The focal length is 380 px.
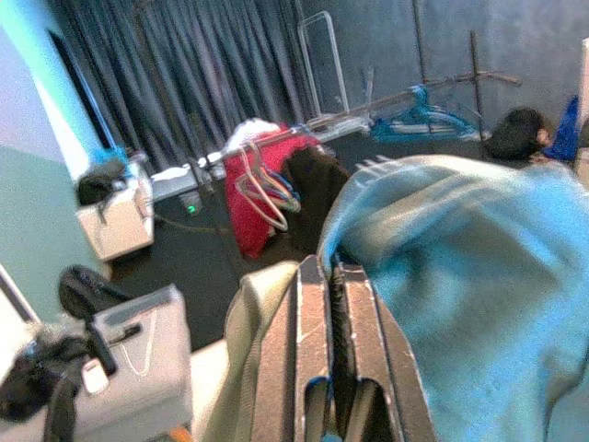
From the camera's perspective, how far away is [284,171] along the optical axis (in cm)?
105.1

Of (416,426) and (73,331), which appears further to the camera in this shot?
(73,331)

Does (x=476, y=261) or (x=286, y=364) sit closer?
(x=286, y=364)

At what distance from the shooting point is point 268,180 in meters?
1.032

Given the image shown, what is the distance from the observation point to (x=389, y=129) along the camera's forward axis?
1.242m

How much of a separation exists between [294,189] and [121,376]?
68.1cm

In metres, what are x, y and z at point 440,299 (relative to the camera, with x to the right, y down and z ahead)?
(0.042, 0.024, 0.107)

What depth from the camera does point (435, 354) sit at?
0.331 feet

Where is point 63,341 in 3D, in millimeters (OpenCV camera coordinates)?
(-639, 340, 1016)

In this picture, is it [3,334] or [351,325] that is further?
[3,334]

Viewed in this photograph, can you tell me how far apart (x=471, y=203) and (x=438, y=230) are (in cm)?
1.2

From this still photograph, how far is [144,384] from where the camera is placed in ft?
3.109

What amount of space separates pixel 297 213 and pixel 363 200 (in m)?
0.921

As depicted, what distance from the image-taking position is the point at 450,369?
0.099m

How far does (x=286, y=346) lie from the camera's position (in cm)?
7.2

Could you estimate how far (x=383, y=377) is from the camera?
0.219 feet

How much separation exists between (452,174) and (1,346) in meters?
1.348
